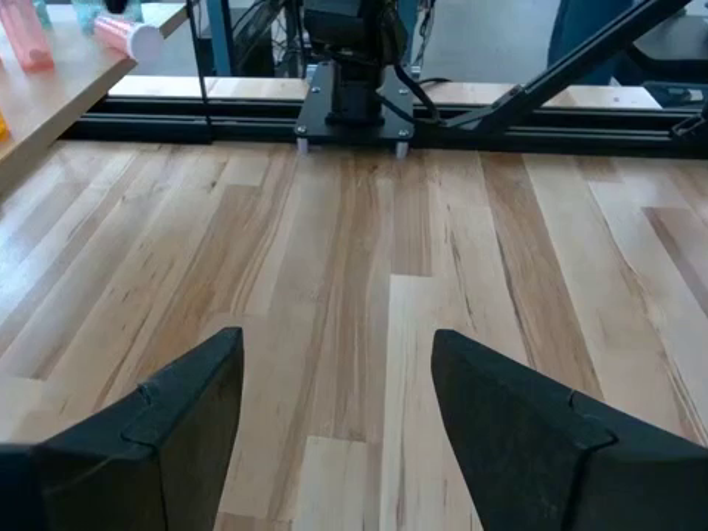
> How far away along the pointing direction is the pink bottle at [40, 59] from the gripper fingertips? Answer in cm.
about 27 centimeters
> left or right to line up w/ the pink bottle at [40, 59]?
left
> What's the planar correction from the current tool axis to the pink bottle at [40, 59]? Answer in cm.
left: 20 centimeters; up: 8 centimeters
